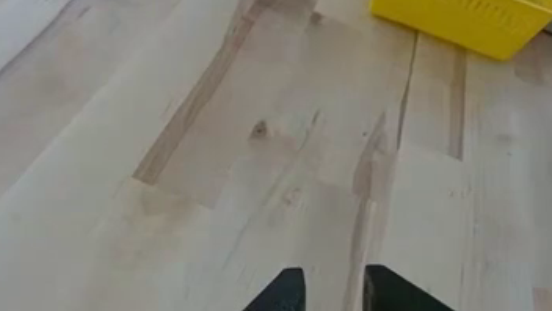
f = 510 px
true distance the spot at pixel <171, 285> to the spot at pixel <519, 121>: 11.4in.
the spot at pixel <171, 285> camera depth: 8.6in.
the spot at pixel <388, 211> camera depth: 11.0in.
